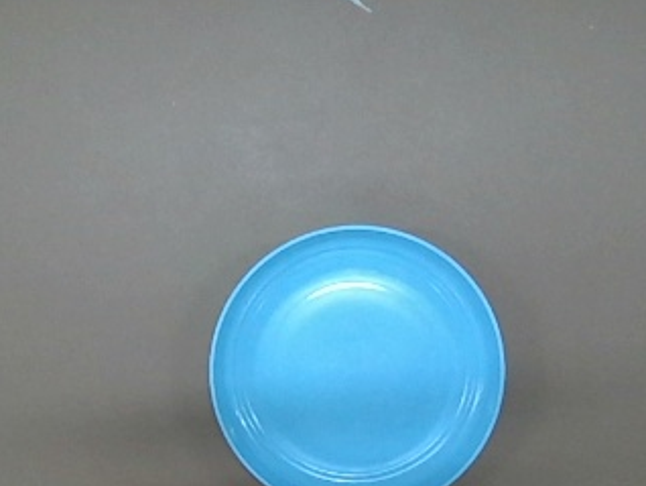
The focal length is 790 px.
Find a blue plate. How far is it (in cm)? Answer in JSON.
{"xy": [358, 348], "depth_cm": 54.6}
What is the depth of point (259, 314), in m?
0.543
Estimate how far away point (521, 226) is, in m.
0.542
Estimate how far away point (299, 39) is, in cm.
53.9
